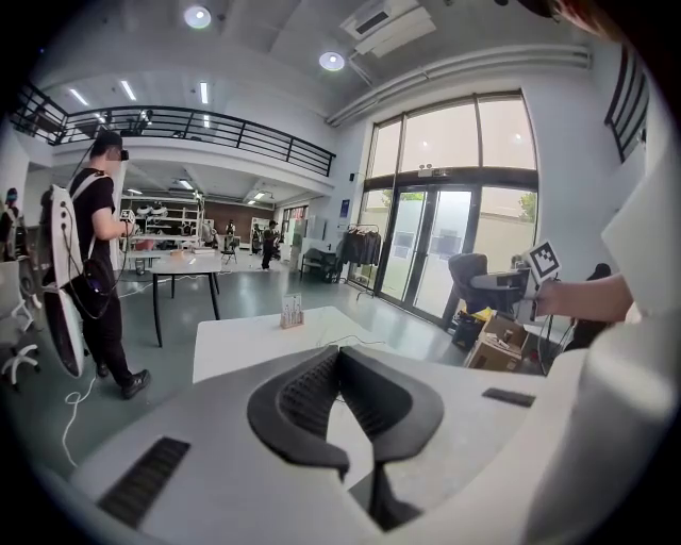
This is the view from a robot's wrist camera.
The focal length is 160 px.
**Question:** Give the 3D distance separating the table at [245, 335] and pixel [271, 149]. Give it in m.
**Answer:** Around 4.34 m.

**Question:** Which is nearer to us in this shot, the table at [245, 335] or pixel [411, 207]?
**Answer:** Should be the table at [245, 335].

**Question:** Pixel [194, 277] is how far from the camera in m?
**Answer:** 2.65 m or so.

**Question:** Find out if pixel [289, 177] is farther than 6 m from the camera
(yes/no)
**Answer:** no

**Question:** how far pixel [411, 207] from pixel [421, 151]
Give it in m.
**Answer:** Straight line: 1.22 m.

